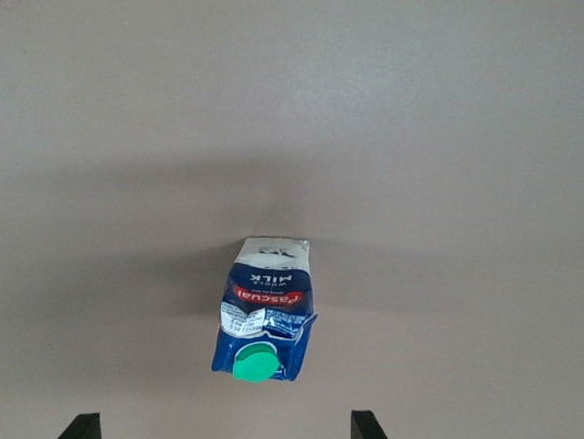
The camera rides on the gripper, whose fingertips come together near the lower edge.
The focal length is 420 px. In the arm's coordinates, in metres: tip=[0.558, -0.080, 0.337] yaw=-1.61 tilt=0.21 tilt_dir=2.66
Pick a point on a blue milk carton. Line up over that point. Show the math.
Blue milk carton: at (267, 314)
Where the gripper would land: (268, 226)
Gap right in the picture ~ 0.009 m
Gap up in the picture ~ -0.019 m
Picture right, in the arm's axes = (cos(yaw), sin(yaw)) = (cos(-1.61), sin(-1.61)) = (-0.039, -0.999)
Picture up, in the arm's axes = (-sin(yaw), cos(yaw)) = (0.999, -0.039)
Move = gap right * picture right + gap up * picture up = 0.009 * (-0.039, -0.999) + (-0.019) * (0.999, -0.039) = (-0.019, -0.008) m
Goal = tip + move = (0.558, -0.080) + (-0.019, -0.008) = (0.539, -0.088) m
Distance to move = sqrt((-0.019)**2 + (-0.008)**2) = 0.021 m
Lined up already (within 0.02 m)? 0.021 >= 0.02, so no
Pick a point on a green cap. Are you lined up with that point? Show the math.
Green cap: at (255, 366)
Where the gripper would land: (268, 226)
Gap right in the picture ~ 0.000 m
Gap up in the picture ~ -0.059 m
Picture right, in the arm's axes = (cos(yaw), sin(yaw)) = (cos(-1.61), sin(-1.61)) = (-0.039, -0.999)
Picture up, in the arm's axes = (-sin(yaw), cos(yaw)) = (0.999, -0.039)
Move = gap right * picture right + gap up * picture up = 0.000 * (-0.039, -0.999) + (-0.059) * (0.999, -0.039) = (-0.059, 0.002) m
Goal = tip + move = (0.558, -0.080) + (-0.059, 0.002) = (0.499, -0.078) m
Distance to move = sqrt((-0.059)**2 + 0.002**2) = 0.059 m
Lined up (within 0.02 m)? 0.059 >= 0.02, so no
